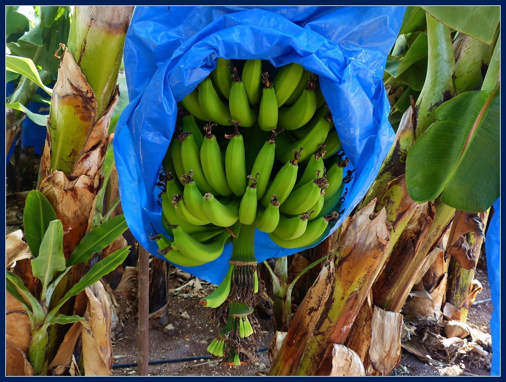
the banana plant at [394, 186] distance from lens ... 1.40 metres
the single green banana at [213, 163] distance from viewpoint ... 1.05 metres
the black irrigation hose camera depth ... 2.06 metres
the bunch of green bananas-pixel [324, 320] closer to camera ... the bunch of green bananas
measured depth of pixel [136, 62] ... 1.07 metres
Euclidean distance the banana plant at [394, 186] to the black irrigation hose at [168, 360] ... 1.32 metres
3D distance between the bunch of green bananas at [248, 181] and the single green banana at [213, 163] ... 0.09 metres
